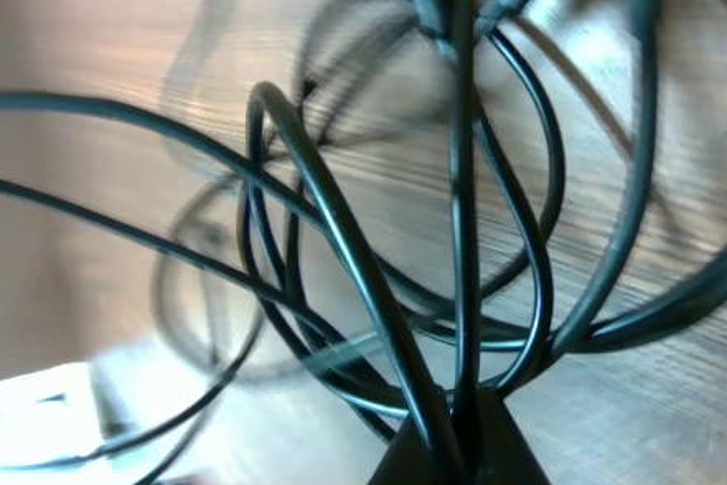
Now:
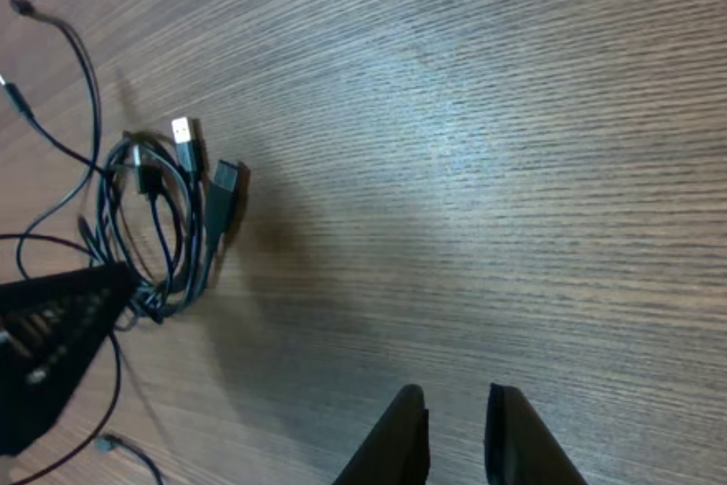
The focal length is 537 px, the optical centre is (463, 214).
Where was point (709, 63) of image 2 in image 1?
out of view
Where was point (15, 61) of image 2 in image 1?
out of view
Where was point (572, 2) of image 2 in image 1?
out of view
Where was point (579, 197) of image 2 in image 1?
out of view
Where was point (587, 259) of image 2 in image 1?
out of view
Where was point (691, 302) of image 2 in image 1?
out of view
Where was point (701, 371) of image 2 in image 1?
out of view
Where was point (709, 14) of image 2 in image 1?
out of view
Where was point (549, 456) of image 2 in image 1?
on the gripper
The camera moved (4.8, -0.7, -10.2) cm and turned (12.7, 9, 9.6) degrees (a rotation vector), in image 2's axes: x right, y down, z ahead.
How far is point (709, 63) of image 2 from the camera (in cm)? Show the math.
In image 1: out of view, so can't triangulate
Estimated depth ≈ 14.9 cm
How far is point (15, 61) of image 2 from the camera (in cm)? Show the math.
In image 1: out of view, so can't triangulate
Estimated depth ≈ 41.0 cm
